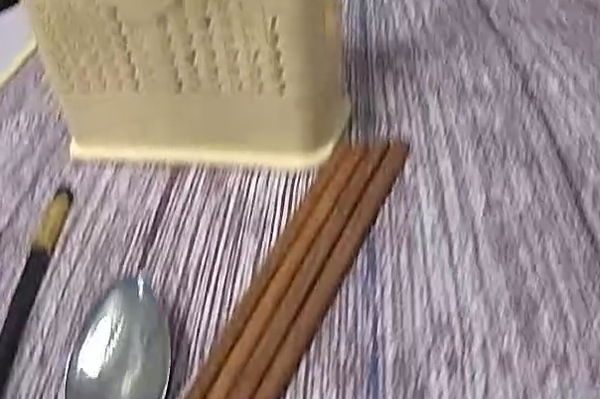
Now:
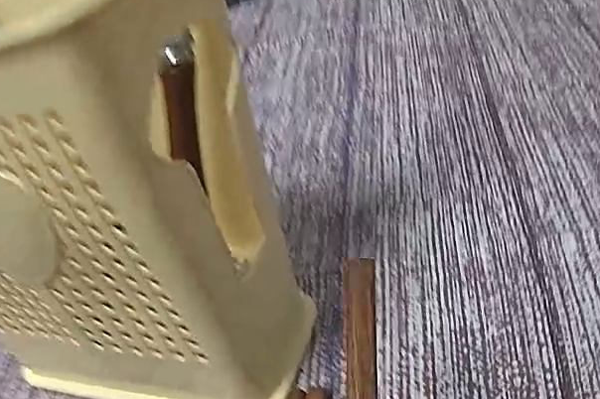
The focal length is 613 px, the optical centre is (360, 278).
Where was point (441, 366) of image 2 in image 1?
[460, 140]
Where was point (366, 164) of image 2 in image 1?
[381, 29]
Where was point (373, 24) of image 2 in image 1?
out of view
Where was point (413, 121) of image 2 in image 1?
[418, 8]
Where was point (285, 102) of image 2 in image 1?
out of view
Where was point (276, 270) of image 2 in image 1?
[337, 48]
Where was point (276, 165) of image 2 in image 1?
hidden
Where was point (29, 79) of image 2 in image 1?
out of view
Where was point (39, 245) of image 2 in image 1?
out of view
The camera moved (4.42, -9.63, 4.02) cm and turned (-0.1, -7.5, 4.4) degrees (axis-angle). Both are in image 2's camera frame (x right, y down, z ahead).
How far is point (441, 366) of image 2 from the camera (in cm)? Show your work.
In image 1: (460, 140)
Lens distortion: small
Without the rotation = (460, 140) rotated by (0.1, 7.5, -4.4) degrees = (533, 124)
Disparity in y = 124 - 366 = -242 px
Pixels from centre = 124 - 278 = -154 px
Depth = (focal length * move down - pixels from centre * move ahead) / disparity = (613 * (-9.63) - (-154) * 4.02) / (-242) = (-5903.19 - (-619.08)) / (-242) = -5284.11 / (-242) = 21.8 cm
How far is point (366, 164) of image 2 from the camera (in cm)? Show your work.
In image 1: (381, 29)
Lens distortion: too large to triangulate
Estimated depth ~ 30.9 cm
